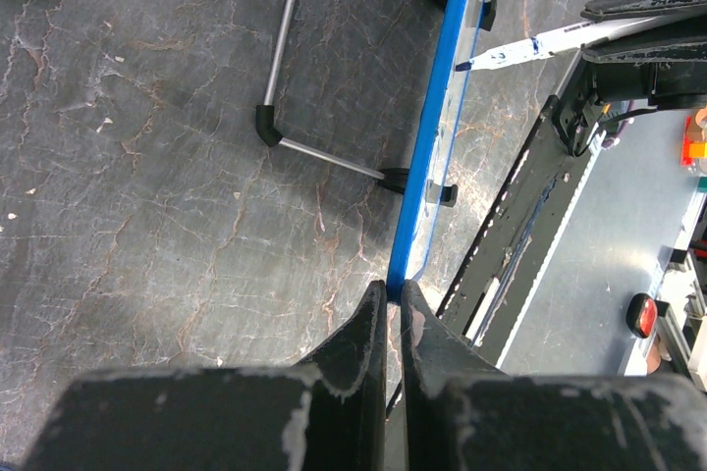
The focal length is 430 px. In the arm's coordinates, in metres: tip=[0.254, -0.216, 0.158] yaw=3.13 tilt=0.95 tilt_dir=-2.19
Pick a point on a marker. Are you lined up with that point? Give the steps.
Marker: pixel (587, 33)
Where the gripper would land if lowered vertically: (244, 239)
Error right in the image ≈ 0.081 m
Error up in the image ≈ 0.095 m
Image right, in the arm's axes = (cos(yaw), sin(yaw)) = (cos(3.13), sin(3.13)) = (-1.000, 0.012)
Image up, in the arm's axes = (-sin(yaw), cos(yaw)) = (-0.012, -1.000)
Move = error right × image right + error up × image up = 0.081 × (-1.000, 0.012) + 0.095 × (-0.012, -1.000) = (-0.082, -0.094) m
Target = tip + move = (0.254, -0.216) + (-0.082, -0.094) = (0.172, -0.310) m
Distance to move = √((-0.082)² + (-0.094)²) = 0.125 m
Lined up (within 0.02 m)? 0.125 ≥ 0.02, so no
